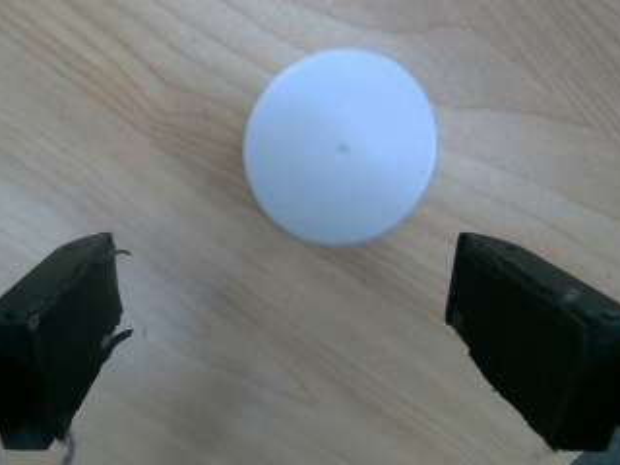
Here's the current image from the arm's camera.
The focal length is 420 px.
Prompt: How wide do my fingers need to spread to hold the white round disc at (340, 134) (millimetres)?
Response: 39 mm

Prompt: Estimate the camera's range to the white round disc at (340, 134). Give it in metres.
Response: 0.085 m

